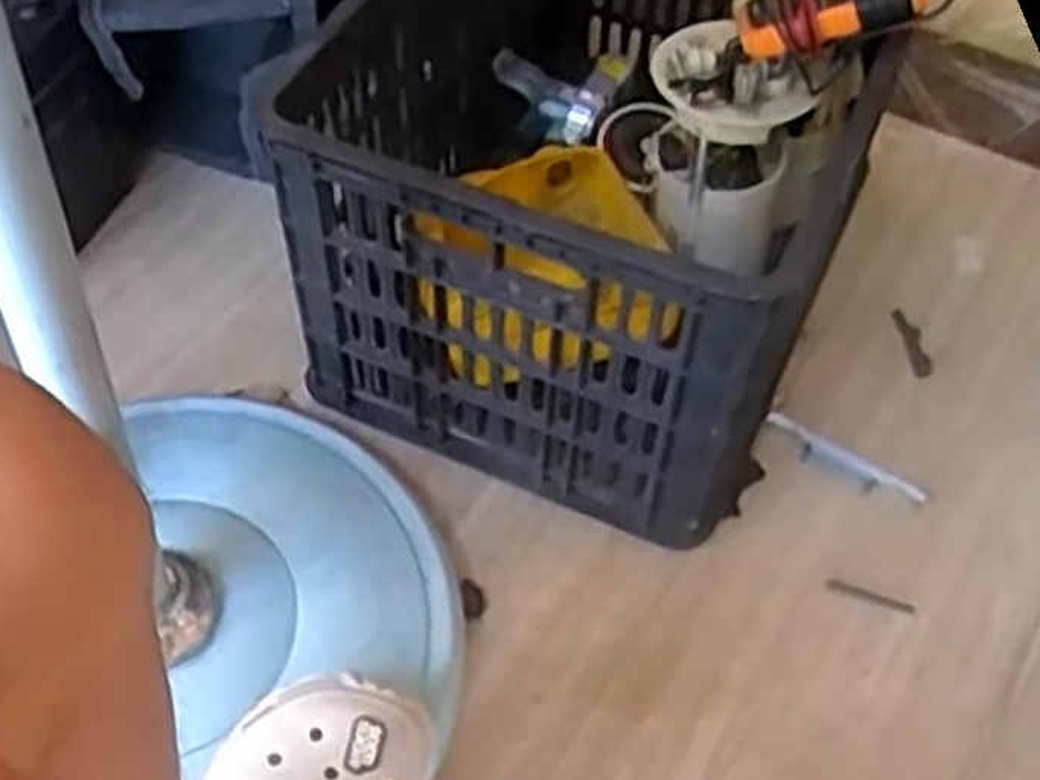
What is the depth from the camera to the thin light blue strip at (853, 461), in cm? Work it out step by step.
Opposite edges: (765, 420), (922, 504)
Physical size across the view ≈ 13.3 cm
Size in pixels = √((922 - 765)² + (504 - 420)²) = 178 px
Focal length ≈ 1200 px
Distance from the camera = focal length × physical size / size in pixels = 1200 × 13.3 / 178 = 89.7 cm
